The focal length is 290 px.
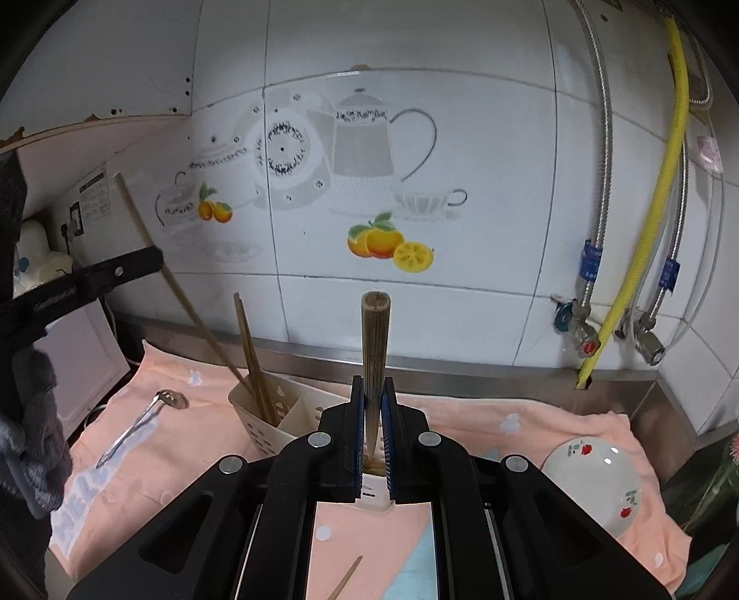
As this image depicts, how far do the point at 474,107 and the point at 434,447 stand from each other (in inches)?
11.90

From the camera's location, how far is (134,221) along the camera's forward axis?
1.157 ft

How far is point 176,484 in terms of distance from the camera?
290 mm

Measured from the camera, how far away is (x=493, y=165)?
24.7 cm

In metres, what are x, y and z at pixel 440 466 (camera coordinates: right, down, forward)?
(0.020, 0.041, 0.068)

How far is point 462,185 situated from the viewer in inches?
10.49

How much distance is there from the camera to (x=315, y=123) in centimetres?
25.9

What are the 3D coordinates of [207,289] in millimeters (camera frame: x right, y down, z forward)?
(-261, -39, 408)

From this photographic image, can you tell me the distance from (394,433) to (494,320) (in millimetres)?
294

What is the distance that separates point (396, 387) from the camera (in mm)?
387

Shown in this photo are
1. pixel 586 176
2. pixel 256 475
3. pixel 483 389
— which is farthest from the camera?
pixel 483 389

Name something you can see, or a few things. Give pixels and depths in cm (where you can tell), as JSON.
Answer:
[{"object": "metal spoon", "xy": [138, 420], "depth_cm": 35.8}, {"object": "small white plate", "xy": [595, 479]}, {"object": "loose chopstick", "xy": [346, 577]}]

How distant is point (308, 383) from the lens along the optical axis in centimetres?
40.7

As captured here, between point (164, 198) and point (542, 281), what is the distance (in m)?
0.552

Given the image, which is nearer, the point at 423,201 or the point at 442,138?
the point at 442,138

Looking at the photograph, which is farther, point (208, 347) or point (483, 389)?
point (208, 347)

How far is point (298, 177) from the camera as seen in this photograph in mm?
295

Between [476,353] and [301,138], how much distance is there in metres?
0.349
